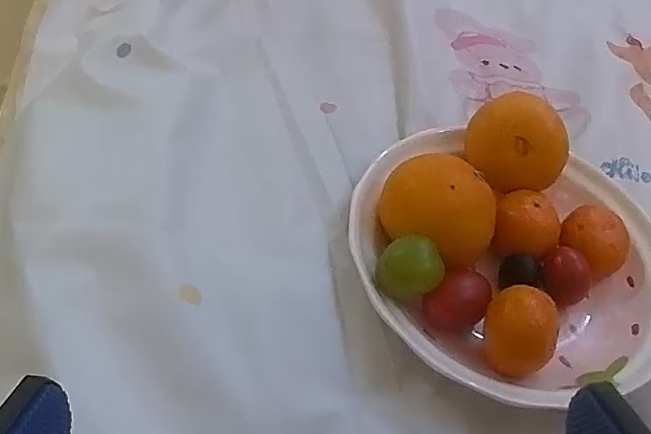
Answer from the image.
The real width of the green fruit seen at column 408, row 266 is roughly 3 centimeters.
